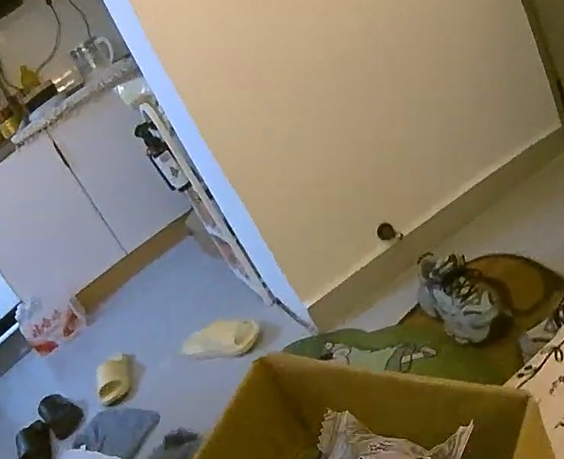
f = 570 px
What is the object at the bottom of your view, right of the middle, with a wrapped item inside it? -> It is an open cardboard box.
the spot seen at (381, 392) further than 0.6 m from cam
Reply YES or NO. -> NO.
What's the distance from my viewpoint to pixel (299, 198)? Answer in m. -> 1.22 m.
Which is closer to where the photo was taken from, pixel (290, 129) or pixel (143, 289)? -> Pixel (290, 129).
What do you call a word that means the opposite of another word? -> An antonym
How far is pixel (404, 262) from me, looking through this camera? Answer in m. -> 1.31 m.
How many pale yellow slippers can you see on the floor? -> You can see two pale yellow slippers.
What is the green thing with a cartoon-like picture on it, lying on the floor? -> It looks like a green floor mat.
